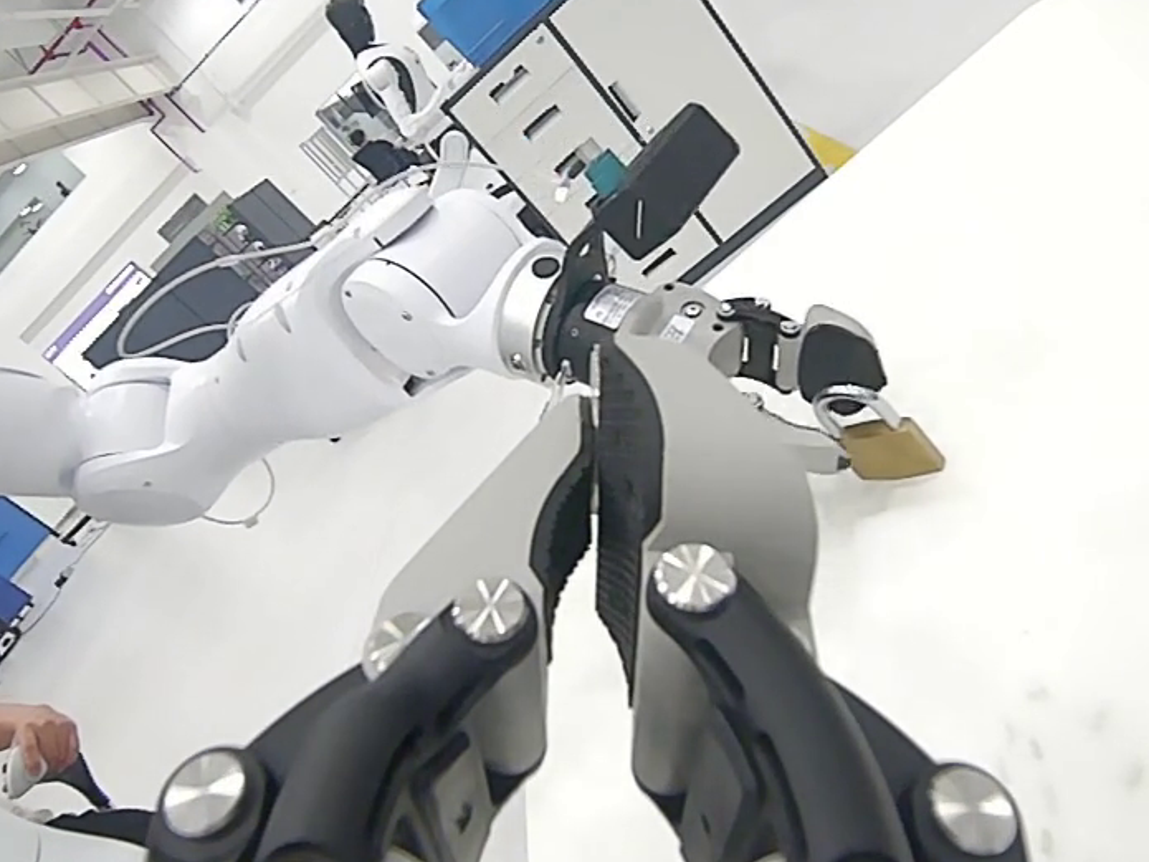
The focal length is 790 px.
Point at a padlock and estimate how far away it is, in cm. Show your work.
Location: (893, 450)
Endpoints: (834, 385), (910, 477)
Size in pixels = √((910 - 834)² + (477 - 385)²) = 119 px
True size ≈ 5.7 cm
Distance from the camera = focal length × true size / size in pixels = 790 × 5.7 / 119 = 37.8 cm
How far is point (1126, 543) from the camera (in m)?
0.280
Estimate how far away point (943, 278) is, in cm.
46.1
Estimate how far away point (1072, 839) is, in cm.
22.9
